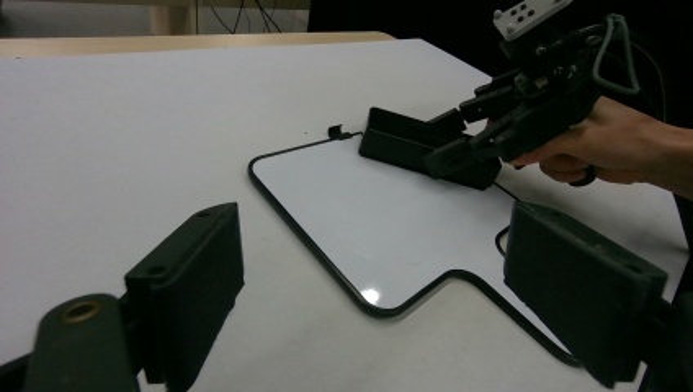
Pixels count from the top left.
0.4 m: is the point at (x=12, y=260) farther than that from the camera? no
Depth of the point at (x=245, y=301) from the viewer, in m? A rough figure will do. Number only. 0.20
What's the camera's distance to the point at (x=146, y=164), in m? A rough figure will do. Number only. 0.26
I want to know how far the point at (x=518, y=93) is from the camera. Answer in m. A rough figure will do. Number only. 0.29
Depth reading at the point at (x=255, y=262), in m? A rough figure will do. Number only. 0.22
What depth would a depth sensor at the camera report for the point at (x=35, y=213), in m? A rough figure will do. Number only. 0.21
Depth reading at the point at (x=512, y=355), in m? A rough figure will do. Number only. 0.21
